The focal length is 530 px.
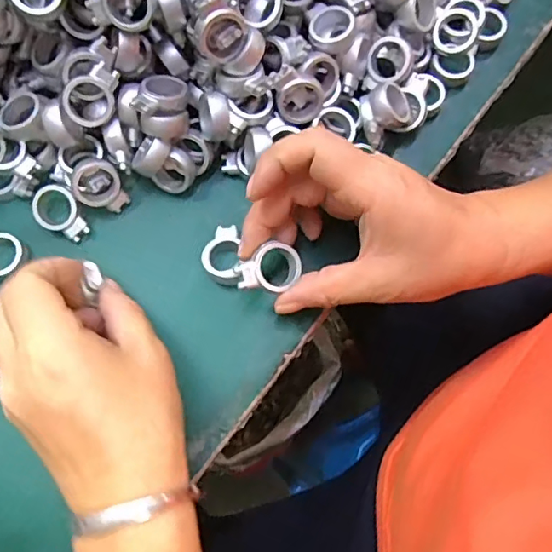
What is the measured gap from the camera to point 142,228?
0.307 m

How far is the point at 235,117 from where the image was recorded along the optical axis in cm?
28.5

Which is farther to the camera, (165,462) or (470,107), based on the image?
(470,107)

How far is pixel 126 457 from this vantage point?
0.689 ft

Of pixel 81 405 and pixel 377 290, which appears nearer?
pixel 81 405

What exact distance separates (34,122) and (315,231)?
0.162 metres

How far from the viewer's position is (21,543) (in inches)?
10.20

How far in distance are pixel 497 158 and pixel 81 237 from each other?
81.2 cm

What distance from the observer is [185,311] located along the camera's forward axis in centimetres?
29.6

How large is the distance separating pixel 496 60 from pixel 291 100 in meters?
0.140

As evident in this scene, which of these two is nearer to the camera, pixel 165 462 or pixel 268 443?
pixel 165 462

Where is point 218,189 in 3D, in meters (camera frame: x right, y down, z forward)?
(-0.034, -0.052, 0.314)

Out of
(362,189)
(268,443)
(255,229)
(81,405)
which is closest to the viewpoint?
(81,405)

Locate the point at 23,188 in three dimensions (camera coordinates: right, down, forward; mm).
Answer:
(-147, -51, 304)

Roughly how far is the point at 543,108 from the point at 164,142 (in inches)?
42.06

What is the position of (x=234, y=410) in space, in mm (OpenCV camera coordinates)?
(-22, 71, 280)

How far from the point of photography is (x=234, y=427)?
279 mm

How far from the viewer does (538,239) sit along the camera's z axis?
260 mm

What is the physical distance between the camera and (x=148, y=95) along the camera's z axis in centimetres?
28.0

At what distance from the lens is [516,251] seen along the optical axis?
0.257 metres

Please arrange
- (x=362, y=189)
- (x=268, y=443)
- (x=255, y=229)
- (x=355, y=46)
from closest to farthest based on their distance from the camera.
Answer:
(x=362, y=189) → (x=255, y=229) → (x=355, y=46) → (x=268, y=443)

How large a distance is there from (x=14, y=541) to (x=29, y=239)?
0.158 metres

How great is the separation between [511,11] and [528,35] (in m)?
0.019
